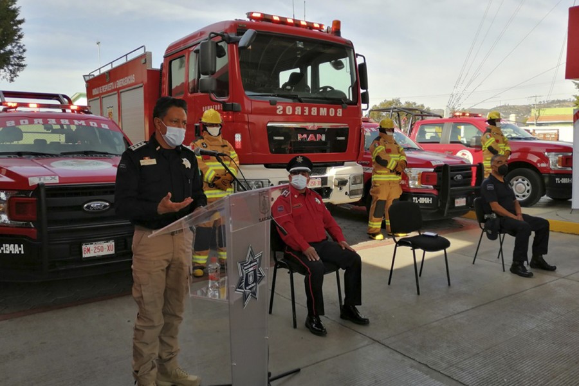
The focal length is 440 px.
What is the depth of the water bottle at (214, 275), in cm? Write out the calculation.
Endpoints: (214, 256), (213, 299)
True size ≈ 22.4 cm
Size in pixels = √((214 − 213)² + (299 − 256)²) = 43 px
Depth = focal length × true size ÷ size in pixels = 440 × 22.4 ÷ 43 = 229.2 cm
